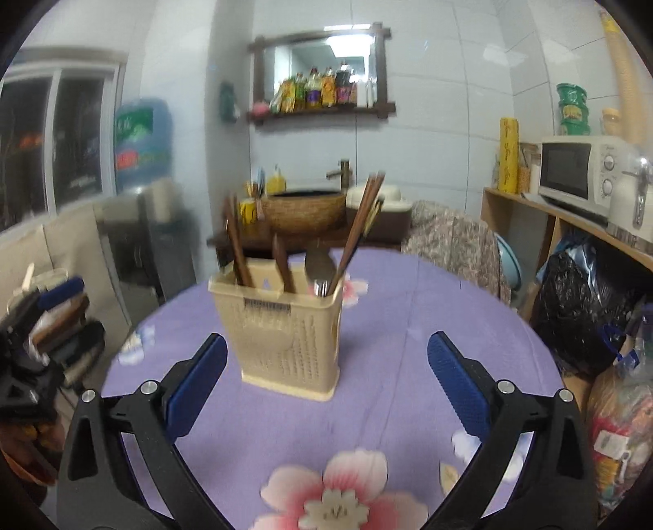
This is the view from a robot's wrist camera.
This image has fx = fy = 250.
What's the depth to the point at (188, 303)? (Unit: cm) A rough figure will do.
49 cm
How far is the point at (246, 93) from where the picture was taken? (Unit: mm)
1108 mm
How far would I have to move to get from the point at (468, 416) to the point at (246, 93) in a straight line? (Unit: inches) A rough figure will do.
60 in
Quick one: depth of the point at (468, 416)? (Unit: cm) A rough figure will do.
7 cm
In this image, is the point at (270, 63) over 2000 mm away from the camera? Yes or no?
no
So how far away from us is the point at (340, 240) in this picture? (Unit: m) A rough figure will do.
0.89 m
